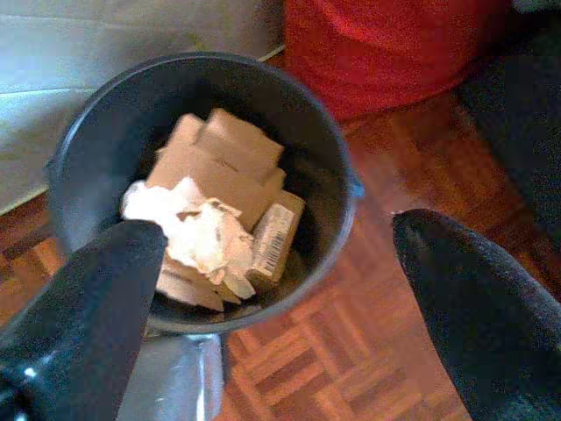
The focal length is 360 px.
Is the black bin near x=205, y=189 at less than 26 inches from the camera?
yes
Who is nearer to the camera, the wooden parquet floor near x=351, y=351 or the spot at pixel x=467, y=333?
The spot at pixel x=467, y=333 is closer.
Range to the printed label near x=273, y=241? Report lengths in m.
The printed label near x=273, y=241 sits about 0.428 meters away.
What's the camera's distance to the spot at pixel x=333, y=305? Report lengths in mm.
I'd estimate 622 millimeters.
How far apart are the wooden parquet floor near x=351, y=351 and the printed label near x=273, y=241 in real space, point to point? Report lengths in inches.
roughly 12.5 inches
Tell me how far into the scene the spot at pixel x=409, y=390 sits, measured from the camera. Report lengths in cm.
62.2 centimeters or so.
